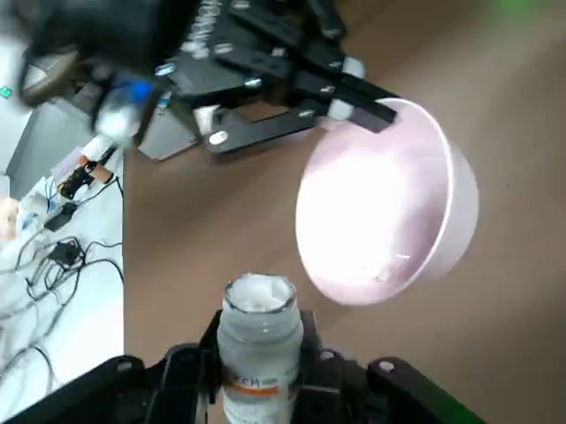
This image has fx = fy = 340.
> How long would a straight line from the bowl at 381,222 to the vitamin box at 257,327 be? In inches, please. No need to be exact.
7 inches.
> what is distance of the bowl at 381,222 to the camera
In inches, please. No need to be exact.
11 inches.
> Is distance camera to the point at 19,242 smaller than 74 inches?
Yep.
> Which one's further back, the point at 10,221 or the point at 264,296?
The point at 10,221.
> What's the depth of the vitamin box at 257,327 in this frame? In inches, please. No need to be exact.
5 inches.
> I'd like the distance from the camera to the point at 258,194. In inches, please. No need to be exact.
25 inches.
